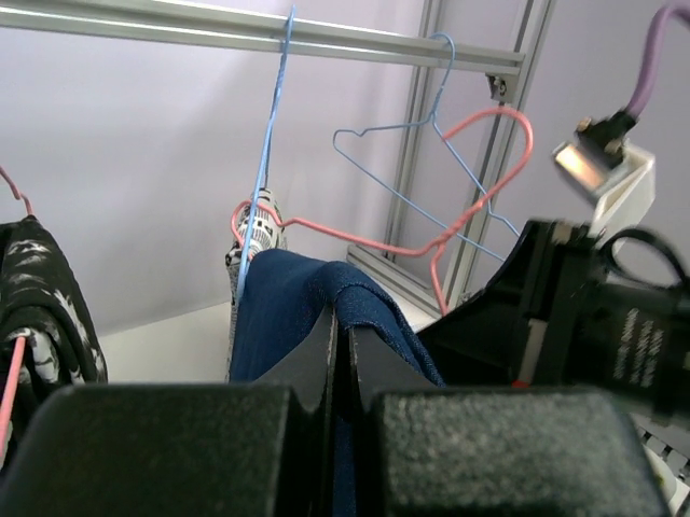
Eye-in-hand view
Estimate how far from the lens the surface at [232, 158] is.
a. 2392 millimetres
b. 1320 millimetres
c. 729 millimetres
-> c
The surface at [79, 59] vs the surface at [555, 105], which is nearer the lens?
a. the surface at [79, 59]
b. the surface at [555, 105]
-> a
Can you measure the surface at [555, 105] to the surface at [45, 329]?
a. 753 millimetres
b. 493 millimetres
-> a
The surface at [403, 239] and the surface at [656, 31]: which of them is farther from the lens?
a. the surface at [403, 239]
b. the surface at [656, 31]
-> a
